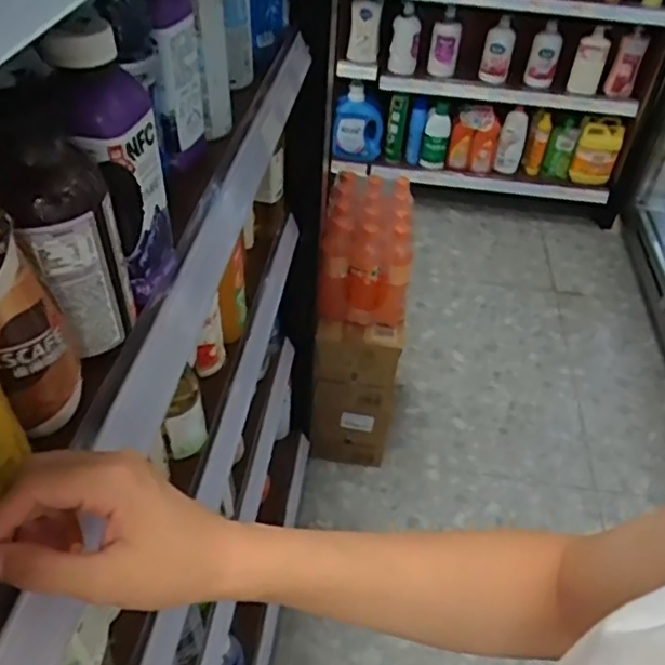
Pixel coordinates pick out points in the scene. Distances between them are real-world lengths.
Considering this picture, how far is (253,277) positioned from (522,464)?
3.295 feet

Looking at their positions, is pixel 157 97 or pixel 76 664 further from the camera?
pixel 157 97

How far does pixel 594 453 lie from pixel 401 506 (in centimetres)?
59.1

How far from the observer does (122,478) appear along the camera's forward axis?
315 mm

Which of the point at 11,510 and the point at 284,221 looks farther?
the point at 284,221

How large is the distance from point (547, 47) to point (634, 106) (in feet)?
1.22

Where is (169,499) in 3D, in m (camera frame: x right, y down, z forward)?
(-0.081, 0.083, 0.328)

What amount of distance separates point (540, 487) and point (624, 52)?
1.46 m

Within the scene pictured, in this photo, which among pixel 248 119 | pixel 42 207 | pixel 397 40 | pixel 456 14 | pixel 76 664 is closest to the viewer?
pixel 42 207

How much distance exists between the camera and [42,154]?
36.2 centimetres

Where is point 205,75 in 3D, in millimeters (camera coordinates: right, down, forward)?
(-120, -244, 622)

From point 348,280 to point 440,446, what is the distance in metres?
0.65

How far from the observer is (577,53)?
88.38 inches

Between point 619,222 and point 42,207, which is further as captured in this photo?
point 619,222

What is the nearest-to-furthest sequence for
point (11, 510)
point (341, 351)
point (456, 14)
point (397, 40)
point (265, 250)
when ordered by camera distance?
point (11, 510)
point (265, 250)
point (341, 351)
point (456, 14)
point (397, 40)

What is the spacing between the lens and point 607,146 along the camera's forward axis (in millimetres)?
2389

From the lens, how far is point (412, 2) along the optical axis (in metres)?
2.31

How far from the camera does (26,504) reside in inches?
12.06

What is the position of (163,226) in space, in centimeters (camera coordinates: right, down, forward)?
(-12.1, -7.6, 47.2)

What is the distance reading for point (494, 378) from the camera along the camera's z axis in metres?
2.05

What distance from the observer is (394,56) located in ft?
8.48

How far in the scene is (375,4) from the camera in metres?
2.35

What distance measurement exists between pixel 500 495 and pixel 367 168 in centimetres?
167.0
